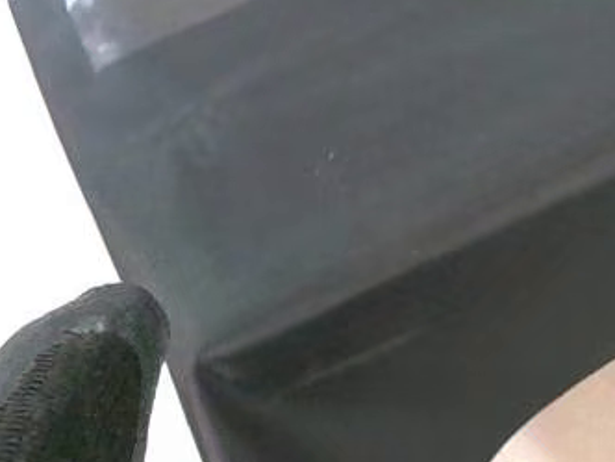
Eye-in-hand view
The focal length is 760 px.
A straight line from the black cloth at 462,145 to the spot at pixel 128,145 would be 104 mm long.
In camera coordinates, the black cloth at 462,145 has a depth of 211 mm.
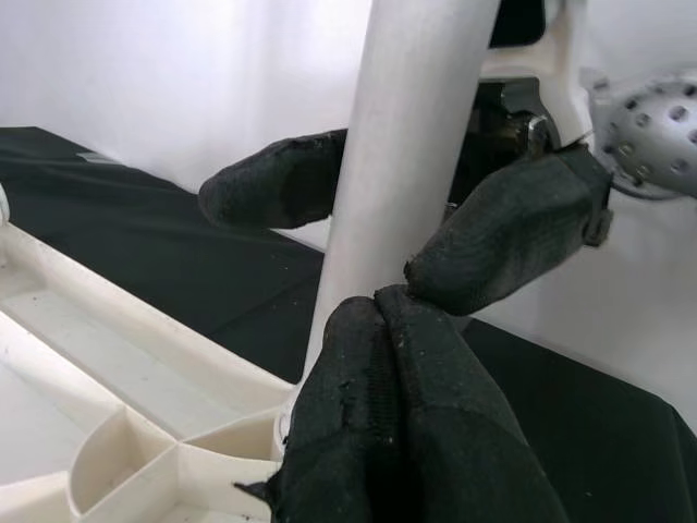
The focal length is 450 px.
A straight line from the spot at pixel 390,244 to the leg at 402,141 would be 31 mm long.
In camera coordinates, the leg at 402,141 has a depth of 123 mm.
